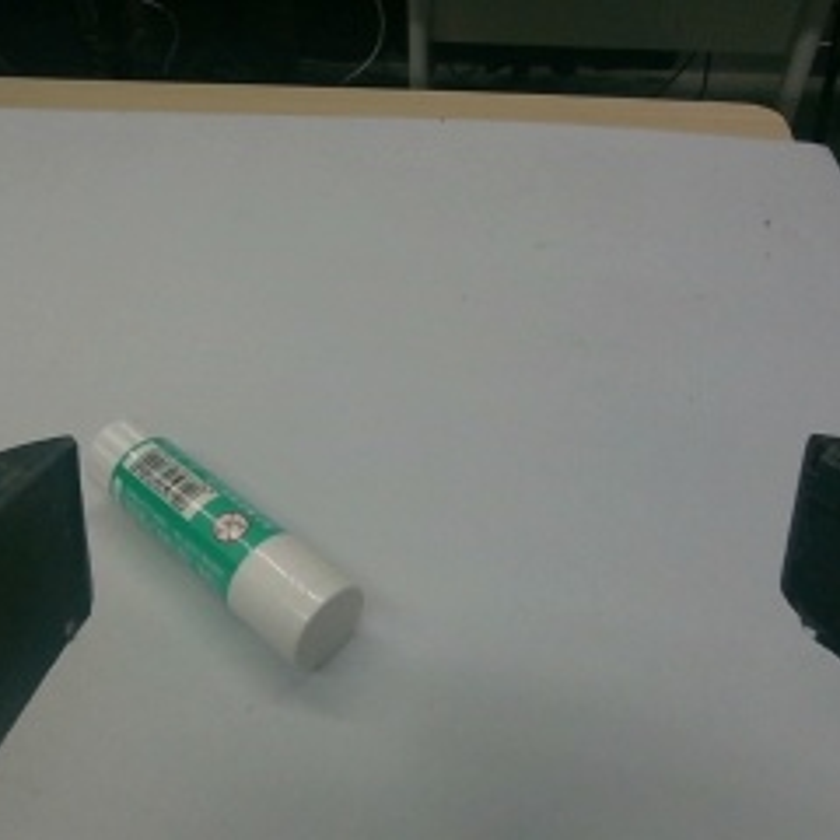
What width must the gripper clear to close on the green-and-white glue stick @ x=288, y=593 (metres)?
0.022 m

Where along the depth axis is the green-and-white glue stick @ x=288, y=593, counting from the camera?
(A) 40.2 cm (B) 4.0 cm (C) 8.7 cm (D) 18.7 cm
(D) 18.7 cm

